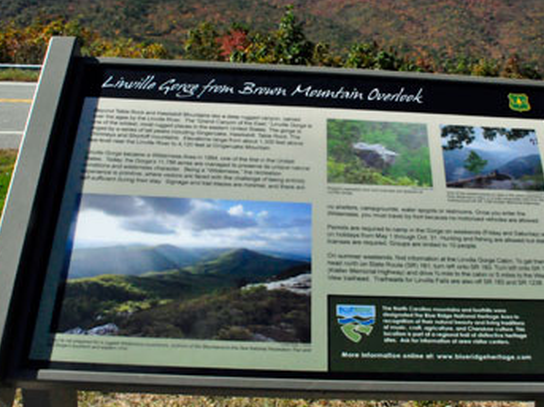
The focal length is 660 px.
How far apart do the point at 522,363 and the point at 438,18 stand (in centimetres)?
8113

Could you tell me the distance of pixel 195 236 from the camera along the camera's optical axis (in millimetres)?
1903

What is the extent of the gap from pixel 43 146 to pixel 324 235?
0.85m

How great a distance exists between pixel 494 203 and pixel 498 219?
0.05m

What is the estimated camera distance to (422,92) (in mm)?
2147

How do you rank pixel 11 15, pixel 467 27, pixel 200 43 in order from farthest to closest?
pixel 467 27 > pixel 11 15 > pixel 200 43

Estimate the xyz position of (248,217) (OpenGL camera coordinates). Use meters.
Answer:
(-0.07, -0.04, -1.92)

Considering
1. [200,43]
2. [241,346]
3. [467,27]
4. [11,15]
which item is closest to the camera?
[241,346]

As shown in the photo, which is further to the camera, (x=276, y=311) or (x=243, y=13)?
(x=243, y=13)

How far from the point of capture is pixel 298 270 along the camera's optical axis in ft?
6.13

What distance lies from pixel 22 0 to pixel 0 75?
5798 cm

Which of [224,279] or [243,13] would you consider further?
[243,13]

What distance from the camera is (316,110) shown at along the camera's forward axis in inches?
82.8

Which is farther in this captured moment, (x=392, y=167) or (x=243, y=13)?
(x=243, y=13)

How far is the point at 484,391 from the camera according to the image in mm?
1730

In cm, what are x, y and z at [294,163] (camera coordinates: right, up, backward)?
(7, 12, -201)

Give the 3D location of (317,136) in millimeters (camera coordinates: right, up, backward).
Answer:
(144, 207, -2048)

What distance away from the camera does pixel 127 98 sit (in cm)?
214

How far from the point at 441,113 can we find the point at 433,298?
0.64 meters

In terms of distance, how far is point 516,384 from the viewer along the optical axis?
1.73m

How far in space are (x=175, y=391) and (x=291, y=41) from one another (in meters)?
18.1

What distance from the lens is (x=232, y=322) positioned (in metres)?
1.82

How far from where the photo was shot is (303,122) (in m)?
2.08
